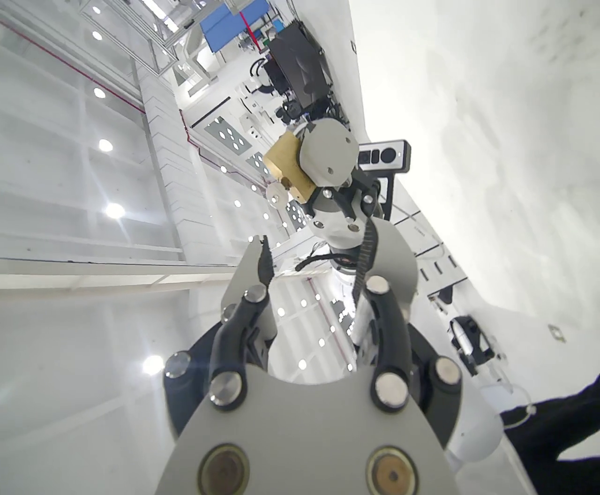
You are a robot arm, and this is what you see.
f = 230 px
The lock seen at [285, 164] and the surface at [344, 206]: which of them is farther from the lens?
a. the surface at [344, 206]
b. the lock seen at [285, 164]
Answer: a
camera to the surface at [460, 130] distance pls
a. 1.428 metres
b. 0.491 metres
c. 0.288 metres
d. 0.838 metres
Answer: c
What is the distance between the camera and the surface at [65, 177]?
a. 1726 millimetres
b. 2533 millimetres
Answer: b
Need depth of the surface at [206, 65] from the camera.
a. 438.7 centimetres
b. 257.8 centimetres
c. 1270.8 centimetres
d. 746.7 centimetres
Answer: a
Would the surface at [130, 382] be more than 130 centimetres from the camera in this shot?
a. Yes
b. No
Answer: a
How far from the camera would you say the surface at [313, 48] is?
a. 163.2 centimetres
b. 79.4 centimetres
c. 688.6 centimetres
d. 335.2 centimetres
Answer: d
